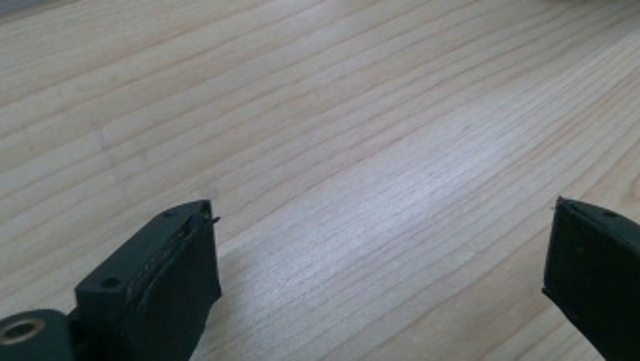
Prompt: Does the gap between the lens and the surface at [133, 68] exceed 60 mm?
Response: Yes.

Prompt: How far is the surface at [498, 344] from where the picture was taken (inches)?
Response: About 4.3 in.

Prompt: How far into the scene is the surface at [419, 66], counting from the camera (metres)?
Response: About 0.150 m.

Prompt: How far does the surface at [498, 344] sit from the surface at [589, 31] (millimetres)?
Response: About 131 mm.

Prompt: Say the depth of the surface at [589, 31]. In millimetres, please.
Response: About 163 mm.

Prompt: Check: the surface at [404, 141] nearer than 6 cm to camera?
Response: No.

